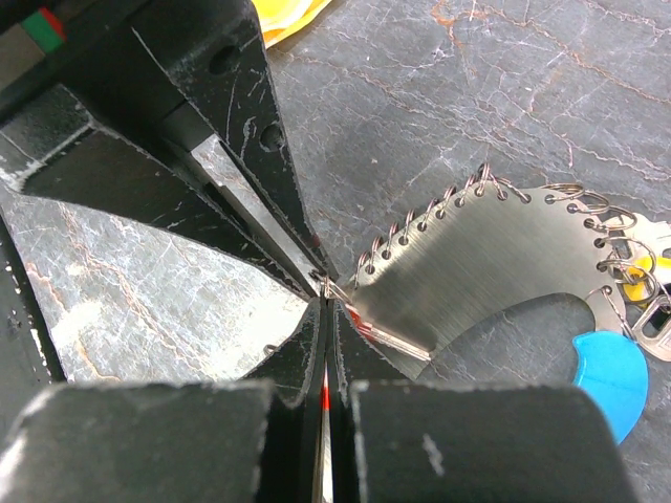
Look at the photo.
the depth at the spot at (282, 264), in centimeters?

15.7 cm.

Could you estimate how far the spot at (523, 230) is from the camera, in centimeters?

18.0 cm.

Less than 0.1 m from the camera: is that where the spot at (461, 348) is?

Nope.

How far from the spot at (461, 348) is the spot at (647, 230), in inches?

3.7 in.

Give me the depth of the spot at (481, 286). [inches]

7.2 in.

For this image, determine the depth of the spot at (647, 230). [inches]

6.8 in.

